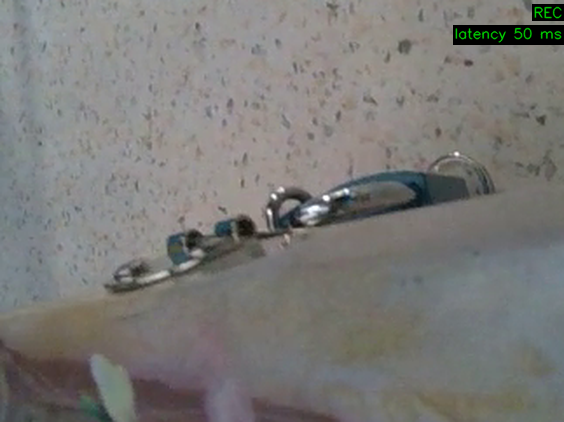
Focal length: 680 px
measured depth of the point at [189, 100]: 0.209 m
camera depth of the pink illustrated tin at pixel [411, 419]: 0.052 m
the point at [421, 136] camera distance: 0.148 m
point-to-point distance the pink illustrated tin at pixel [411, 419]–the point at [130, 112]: 0.197 m
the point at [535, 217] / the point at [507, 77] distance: 0.091 m
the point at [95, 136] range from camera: 0.252 m
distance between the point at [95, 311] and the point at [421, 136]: 0.088 m
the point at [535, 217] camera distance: 0.048 m
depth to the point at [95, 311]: 0.082 m
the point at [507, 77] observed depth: 0.130 m
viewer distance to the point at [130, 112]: 0.233 m
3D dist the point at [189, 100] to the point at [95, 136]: 0.058 m
